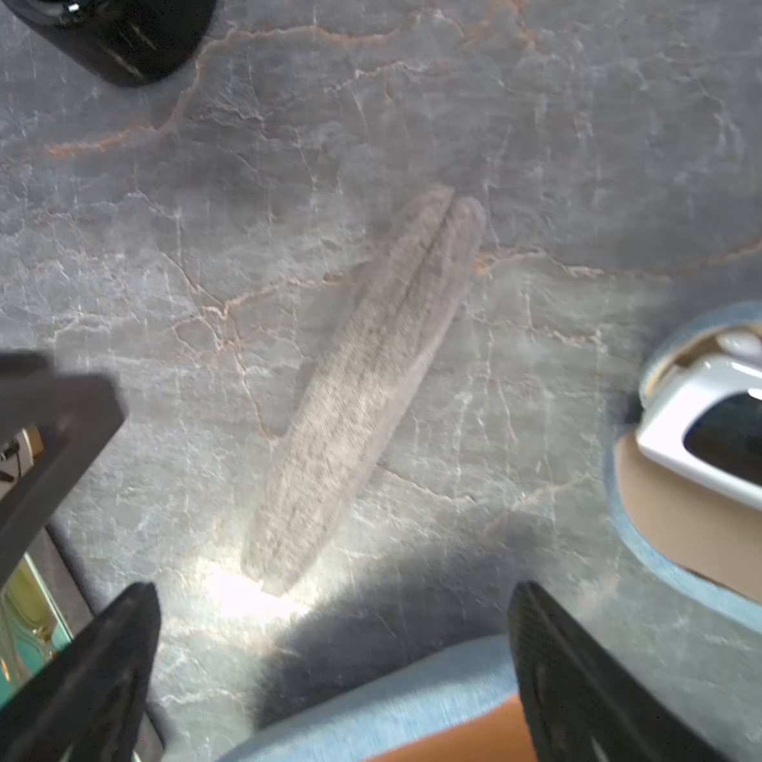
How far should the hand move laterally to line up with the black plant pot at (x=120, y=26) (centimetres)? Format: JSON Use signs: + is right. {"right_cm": -8.7}
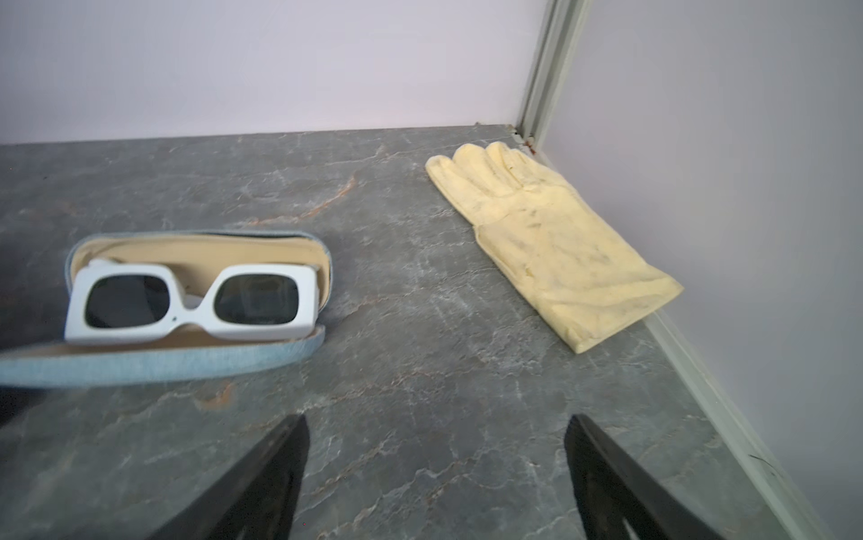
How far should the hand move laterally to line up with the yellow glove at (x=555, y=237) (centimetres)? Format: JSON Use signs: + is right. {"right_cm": 11.2}
